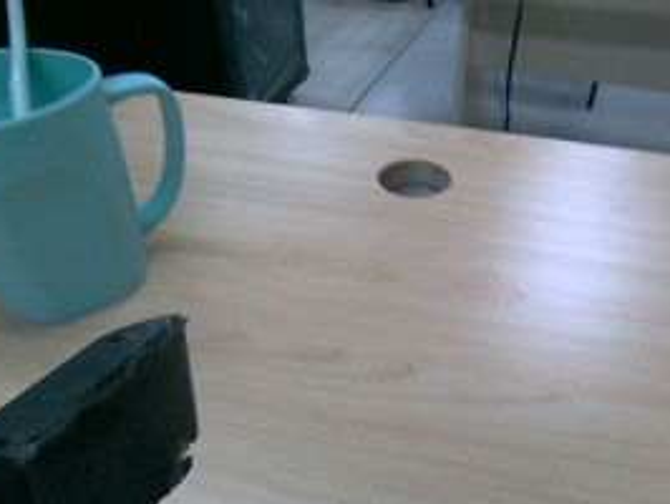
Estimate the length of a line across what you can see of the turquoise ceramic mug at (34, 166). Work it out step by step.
Real size ≈ 12.2 cm
Endpoints: (34, 51), (34, 321)
Size in the image = 321 − 51 = 270 px
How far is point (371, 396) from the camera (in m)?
0.234
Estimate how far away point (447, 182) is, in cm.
36.9
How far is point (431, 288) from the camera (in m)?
0.286
